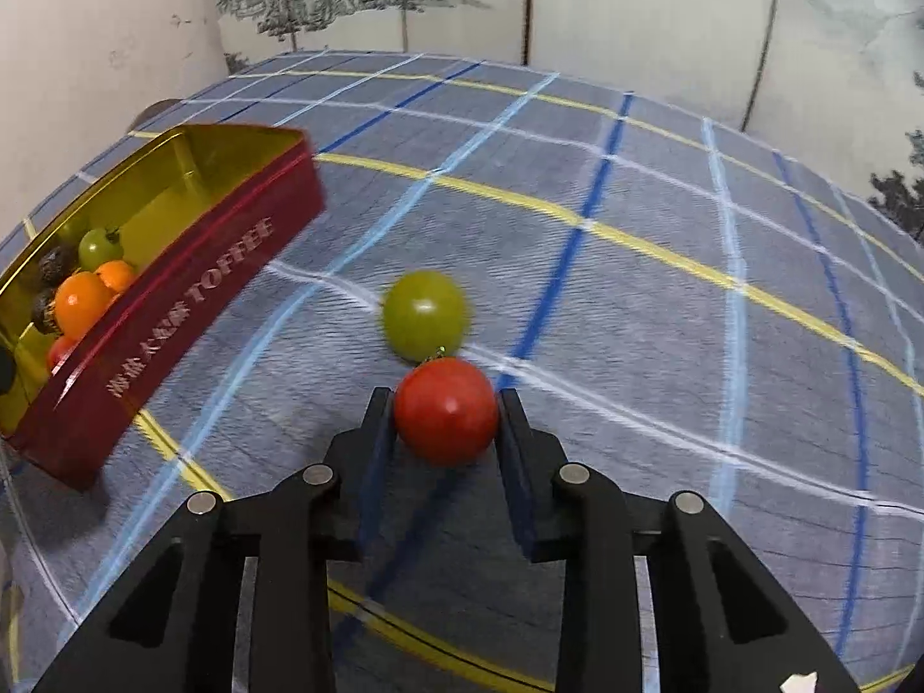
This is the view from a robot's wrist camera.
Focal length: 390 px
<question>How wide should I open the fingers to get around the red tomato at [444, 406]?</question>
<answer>Approx. 0.030 m.</answer>
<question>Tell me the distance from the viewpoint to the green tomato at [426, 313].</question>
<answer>Approx. 0.139 m.</answer>
